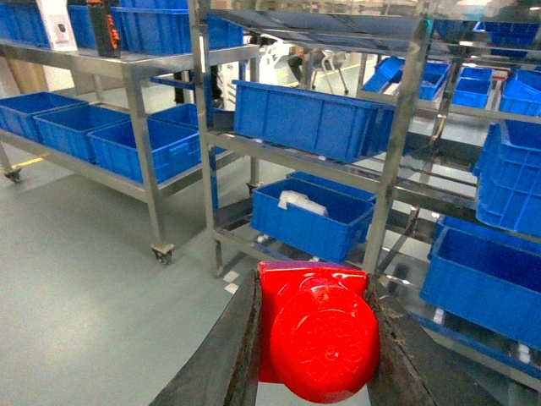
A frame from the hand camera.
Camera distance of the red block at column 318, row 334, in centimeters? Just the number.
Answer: 7.7
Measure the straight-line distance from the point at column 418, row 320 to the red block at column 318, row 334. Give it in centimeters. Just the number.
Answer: 108.6
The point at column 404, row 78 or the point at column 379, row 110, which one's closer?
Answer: point at column 404, row 78
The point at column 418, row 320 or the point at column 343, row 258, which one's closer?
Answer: point at column 418, row 320
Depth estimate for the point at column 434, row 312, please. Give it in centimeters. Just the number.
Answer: 107.8
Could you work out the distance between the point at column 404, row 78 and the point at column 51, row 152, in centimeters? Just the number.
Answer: 175.3
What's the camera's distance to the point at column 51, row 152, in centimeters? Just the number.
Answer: 175.5
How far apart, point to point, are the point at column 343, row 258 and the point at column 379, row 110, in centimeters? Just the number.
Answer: 54.1
